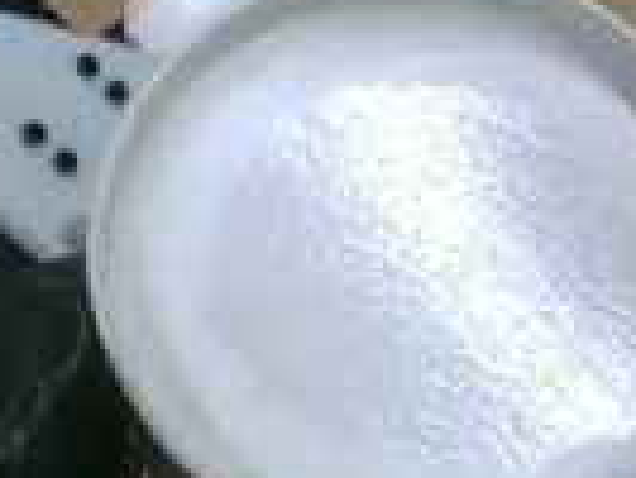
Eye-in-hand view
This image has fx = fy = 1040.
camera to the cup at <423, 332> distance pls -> About 84 millimeters.
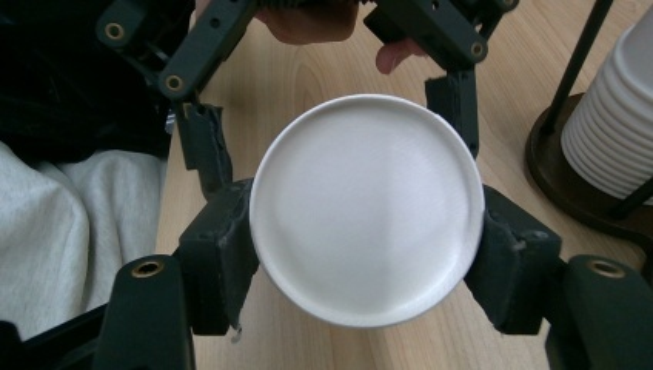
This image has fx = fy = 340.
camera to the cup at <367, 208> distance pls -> About 81 millimeters.
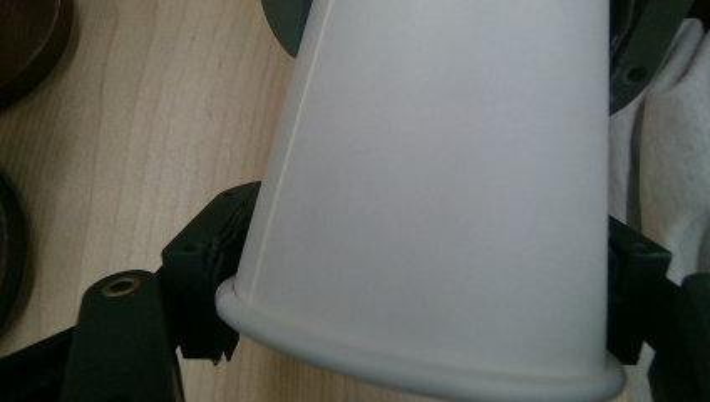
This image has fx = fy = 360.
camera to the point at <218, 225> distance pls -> About 77 millimeters.
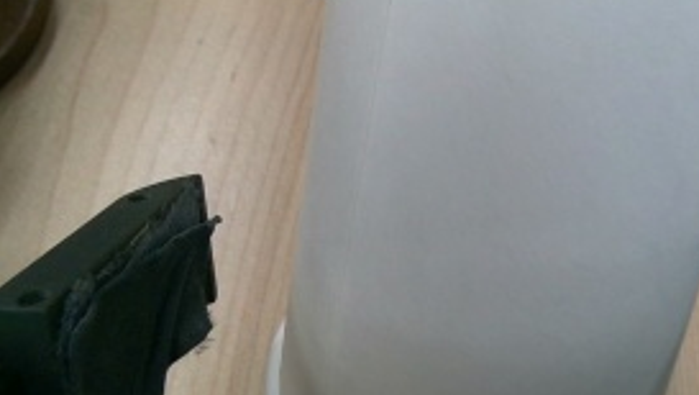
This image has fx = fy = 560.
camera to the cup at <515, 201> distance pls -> About 57 millimeters.
